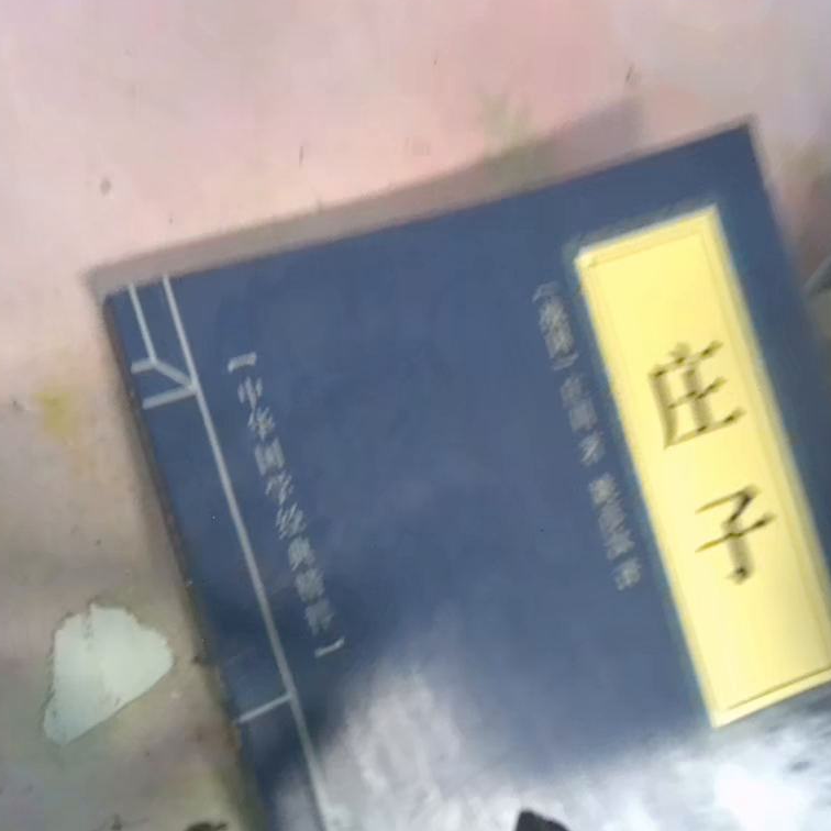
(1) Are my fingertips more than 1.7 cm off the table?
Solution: Yes
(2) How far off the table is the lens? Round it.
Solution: Around 13 cm
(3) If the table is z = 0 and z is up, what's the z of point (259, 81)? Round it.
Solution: Around 0 cm
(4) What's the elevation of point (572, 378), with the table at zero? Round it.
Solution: Around 2 cm
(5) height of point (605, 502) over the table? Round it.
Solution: Around 2 cm
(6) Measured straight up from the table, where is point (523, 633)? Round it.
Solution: Around 2 cm
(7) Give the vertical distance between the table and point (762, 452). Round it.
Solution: Around 3 cm
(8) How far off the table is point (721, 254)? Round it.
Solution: Around 3 cm
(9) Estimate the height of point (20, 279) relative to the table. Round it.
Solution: Around 0 cm
